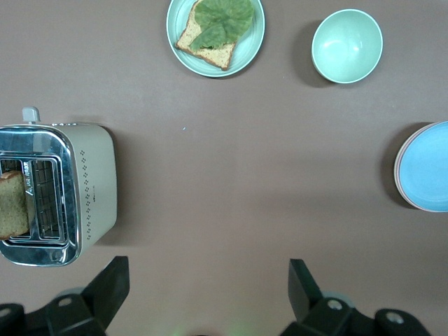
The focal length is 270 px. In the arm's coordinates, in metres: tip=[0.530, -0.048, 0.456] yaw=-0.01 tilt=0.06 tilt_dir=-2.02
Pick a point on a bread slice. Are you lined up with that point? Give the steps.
Bread slice: at (12, 202)
Spot straight below the gripper: (227, 169)
Gap right in the image ≈ -0.350 m
Gap up in the image ≈ -0.025 m
Image right, in the arm's axes = (cos(yaw), sin(yaw)) = (cos(-0.01), sin(-0.01)) = (1.000, -0.010)
Image up, in the arm's axes = (-sin(yaw), cos(yaw)) = (0.010, 1.000)
Move = gap right * image right + gap up * image up = -0.350 * (1.000, -0.010) + (-0.025) * (0.010, 1.000) = (-0.350, -0.022) m
New position = tip + move = (0.530, -0.048) + (-0.350, -0.022) = (0.180, -0.070) m
Length of the move = sqrt((-0.350)^2 + (-0.022)^2) = 0.351 m
Lined up (within 0.02 m)? 0.351 >= 0.02, so no
